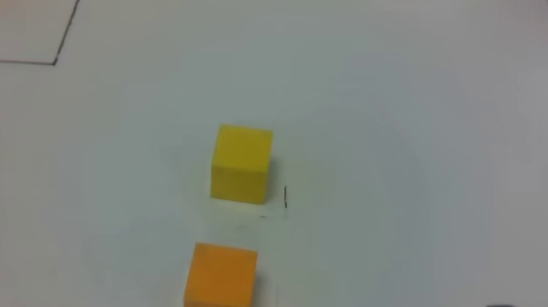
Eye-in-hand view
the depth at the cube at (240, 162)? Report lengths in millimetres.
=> 424 millimeters.
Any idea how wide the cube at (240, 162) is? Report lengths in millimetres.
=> 41 millimeters.
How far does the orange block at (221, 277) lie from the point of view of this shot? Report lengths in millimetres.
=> 367 millimeters.
